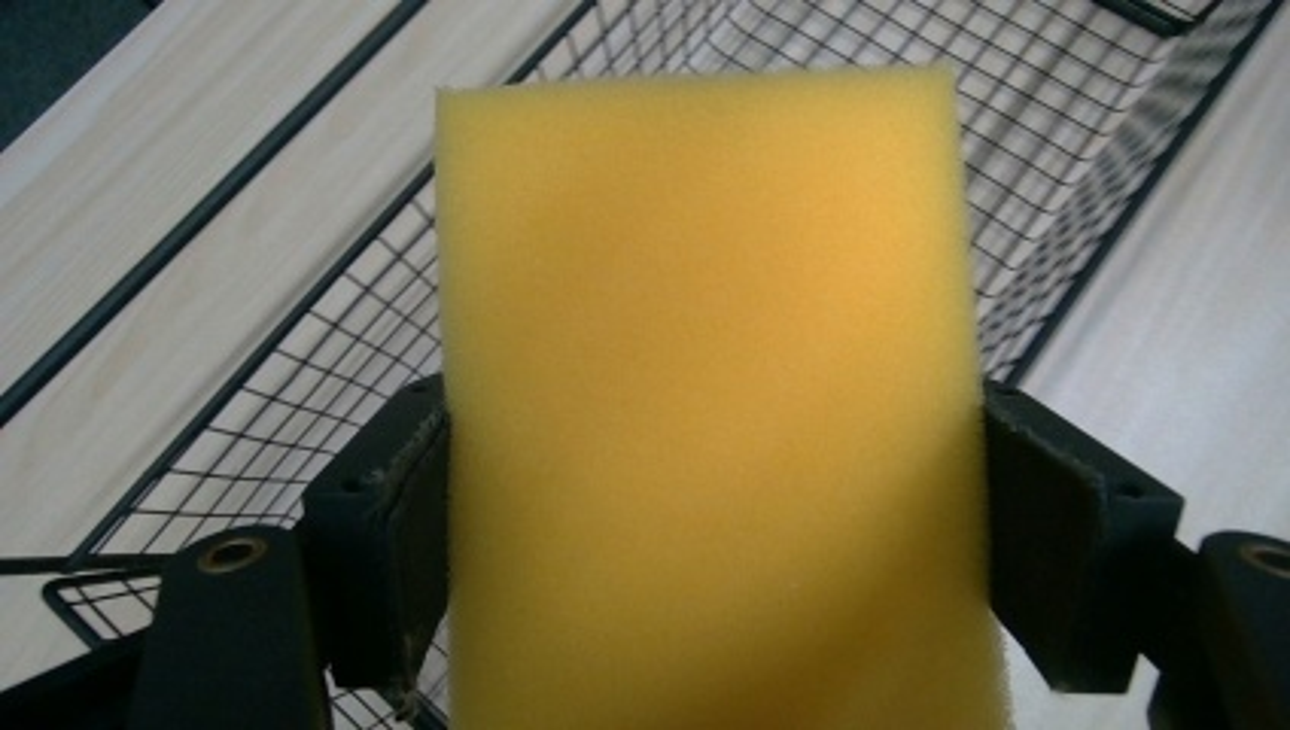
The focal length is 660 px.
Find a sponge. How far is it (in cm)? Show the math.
Position in the image: (707, 396)
Edges: (452, 412), (978, 398)
Size in the image = √((978 - 452)² + (412 - 398)²) = 526 px
Physical size ≈ 6.5 cm
Depth = focal length × physical size / size in the image = 660 × 6.5 / 526 = 8.2 cm
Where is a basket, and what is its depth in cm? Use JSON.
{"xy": [1066, 168], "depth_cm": 24.0}
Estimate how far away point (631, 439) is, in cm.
7.8
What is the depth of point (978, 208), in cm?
23.9
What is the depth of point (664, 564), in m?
0.078
